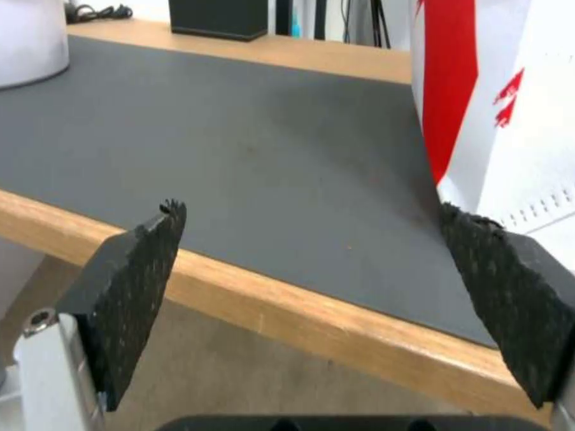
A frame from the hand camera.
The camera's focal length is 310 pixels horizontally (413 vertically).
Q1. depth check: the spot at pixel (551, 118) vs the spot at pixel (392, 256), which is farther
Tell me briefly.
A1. the spot at pixel (392, 256)

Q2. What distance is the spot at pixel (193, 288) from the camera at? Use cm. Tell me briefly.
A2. About 21.2 centimetres from the camera.

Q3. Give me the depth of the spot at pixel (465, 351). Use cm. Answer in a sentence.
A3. That's 17.4 centimetres.

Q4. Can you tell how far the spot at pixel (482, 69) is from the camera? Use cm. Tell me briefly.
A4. 18.8 centimetres from the camera.

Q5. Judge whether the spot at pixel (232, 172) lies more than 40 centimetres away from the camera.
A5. No

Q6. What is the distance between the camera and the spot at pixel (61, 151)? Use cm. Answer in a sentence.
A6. I'd say 32.2 centimetres.

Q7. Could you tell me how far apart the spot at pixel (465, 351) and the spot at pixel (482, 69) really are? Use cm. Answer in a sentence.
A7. I'd say 12.7 centimetres.

